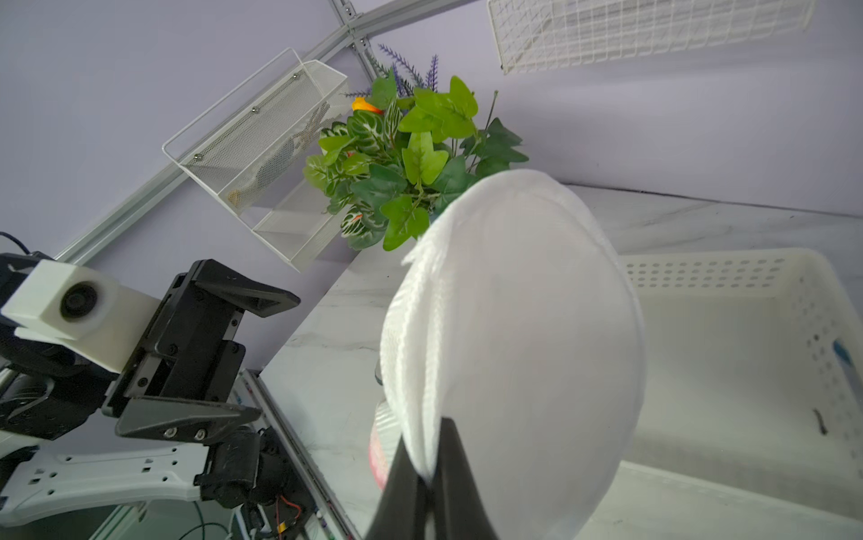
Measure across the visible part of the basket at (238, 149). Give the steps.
Real span ~ 32.2 cm
Opposite edges: (229, 211), (346, 81)
Apparent span = sqrt((346 - 229)**2 + (211 - 81)**2) = 175 px
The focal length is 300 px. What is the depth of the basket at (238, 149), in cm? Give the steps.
Depth = focal length * real span / apparent span = 300 * 32.2 / 175 = 55.2 cm
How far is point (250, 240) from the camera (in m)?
0.694
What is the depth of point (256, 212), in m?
0.678
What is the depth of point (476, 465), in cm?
10.5
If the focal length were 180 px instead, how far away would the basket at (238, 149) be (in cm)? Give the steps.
Depth = focal length * real span / apparent span = 180 * 32.2 / 175 = 33.1 cm
